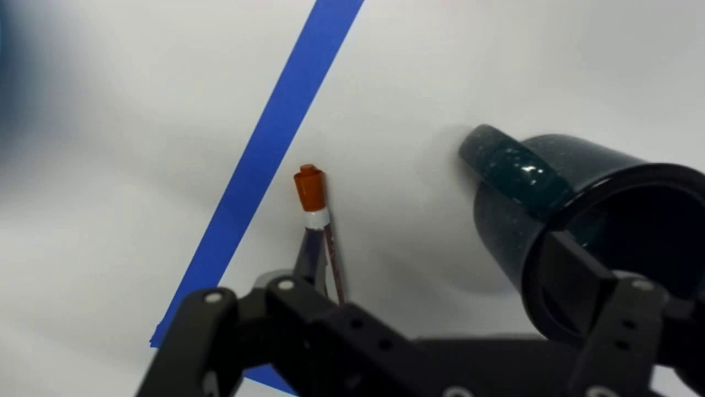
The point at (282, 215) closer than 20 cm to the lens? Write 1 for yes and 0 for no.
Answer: 0
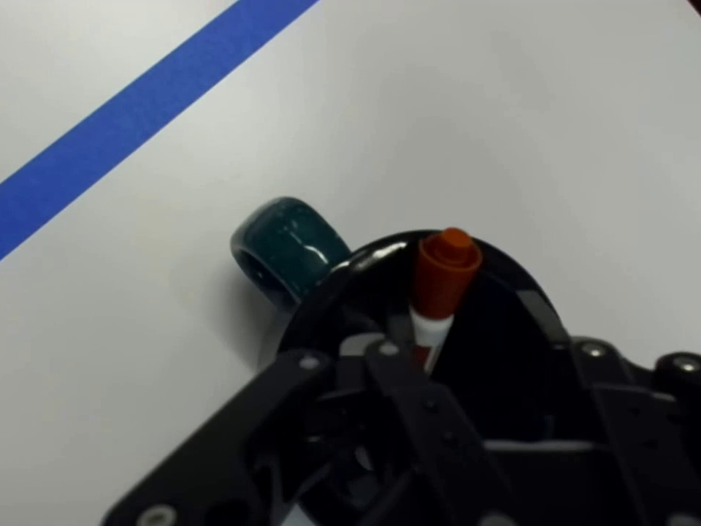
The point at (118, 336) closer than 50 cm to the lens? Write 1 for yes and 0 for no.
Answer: 1
